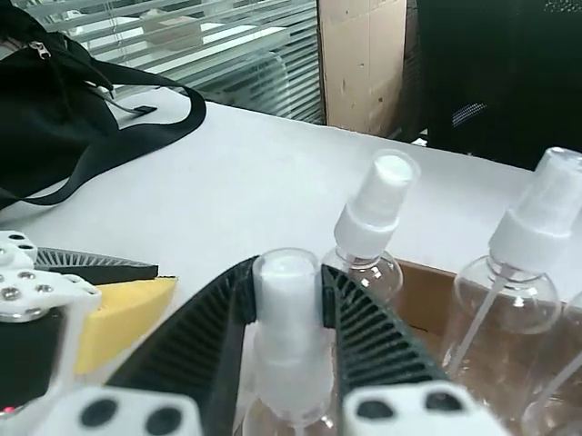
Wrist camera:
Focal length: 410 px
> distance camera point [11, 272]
14.8 cm.
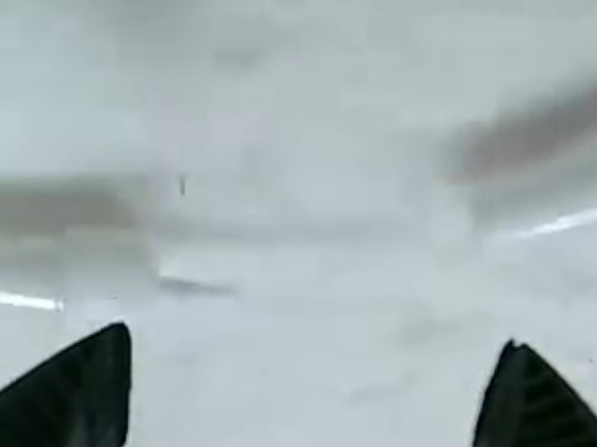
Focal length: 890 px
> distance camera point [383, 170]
19.1 cm.
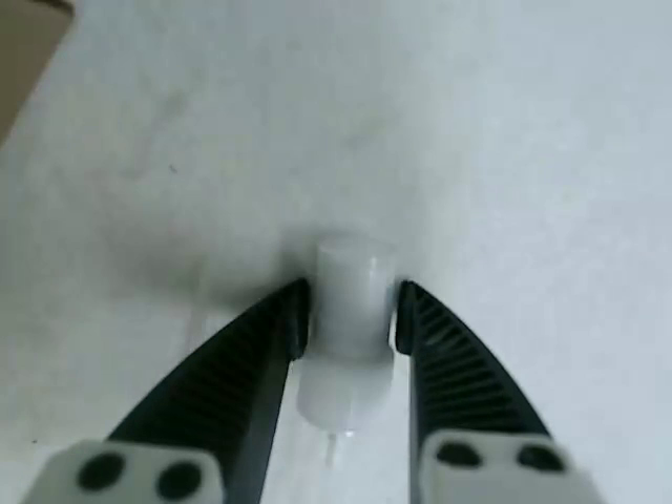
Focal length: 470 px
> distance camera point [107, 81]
11.4 cm.
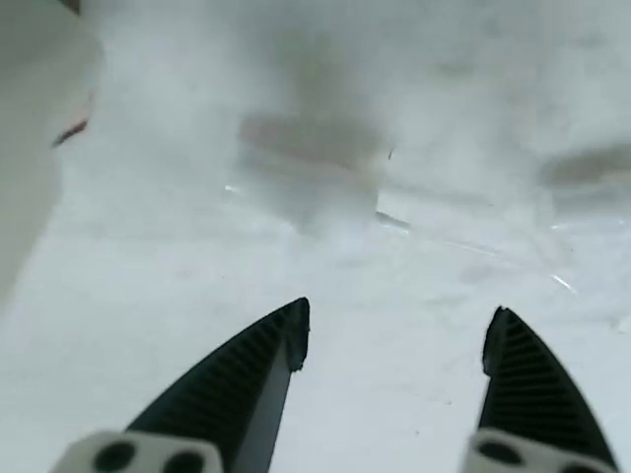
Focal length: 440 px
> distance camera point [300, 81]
12.1 cm.
